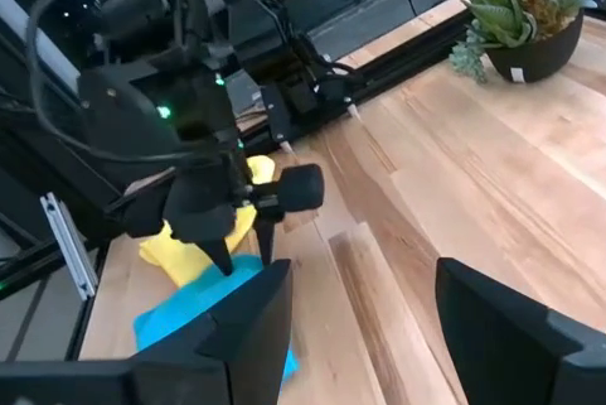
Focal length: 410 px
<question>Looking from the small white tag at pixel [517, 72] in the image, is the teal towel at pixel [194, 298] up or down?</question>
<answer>down</answer>
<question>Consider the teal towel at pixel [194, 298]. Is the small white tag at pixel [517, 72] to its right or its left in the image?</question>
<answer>right</answer>
